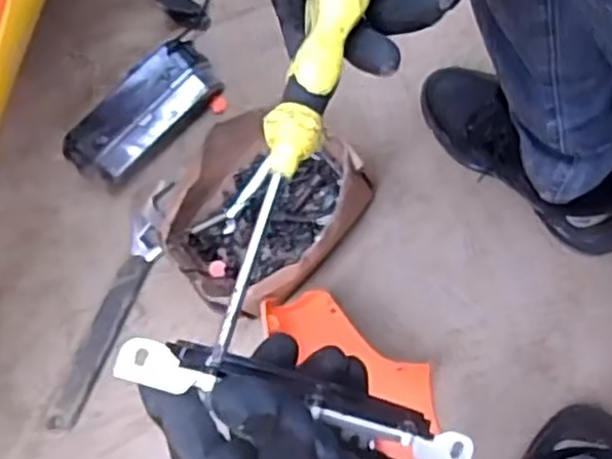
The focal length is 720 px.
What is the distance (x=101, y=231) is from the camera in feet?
2.795

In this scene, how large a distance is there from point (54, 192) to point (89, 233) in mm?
72

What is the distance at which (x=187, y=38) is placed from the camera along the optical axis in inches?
34.13

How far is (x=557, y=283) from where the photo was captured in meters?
0.756

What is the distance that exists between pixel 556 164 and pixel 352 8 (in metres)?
0.355

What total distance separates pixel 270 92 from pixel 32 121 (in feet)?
0.949

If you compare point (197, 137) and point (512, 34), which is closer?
point (512, 34)

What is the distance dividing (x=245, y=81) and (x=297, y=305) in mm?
284

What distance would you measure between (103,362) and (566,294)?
20.02 inches

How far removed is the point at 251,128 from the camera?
0.788 meters

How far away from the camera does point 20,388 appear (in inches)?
32.94

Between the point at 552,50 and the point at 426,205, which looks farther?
the point at 426,205

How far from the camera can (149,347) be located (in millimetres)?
296

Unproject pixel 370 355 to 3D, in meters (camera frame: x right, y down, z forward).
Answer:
(0.067, 0.129, 0.732)

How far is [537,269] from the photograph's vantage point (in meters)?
0.762

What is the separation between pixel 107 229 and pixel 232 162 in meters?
0.167

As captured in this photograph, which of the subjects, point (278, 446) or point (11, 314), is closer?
point (278, 446)

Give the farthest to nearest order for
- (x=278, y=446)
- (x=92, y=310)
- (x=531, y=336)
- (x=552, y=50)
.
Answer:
(x=92, y=310) → (x=531, y=336) → (x=552, y=50) → (x=278, y=446)

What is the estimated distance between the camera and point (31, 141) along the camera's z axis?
901mm

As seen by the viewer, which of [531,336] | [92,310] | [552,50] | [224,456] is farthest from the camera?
[92,310]

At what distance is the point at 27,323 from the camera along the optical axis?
861mm

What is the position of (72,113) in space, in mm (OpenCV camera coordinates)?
(-277, -140, 899)

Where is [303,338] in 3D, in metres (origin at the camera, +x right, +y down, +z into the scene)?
(-0.001, 0.112, 0.744)
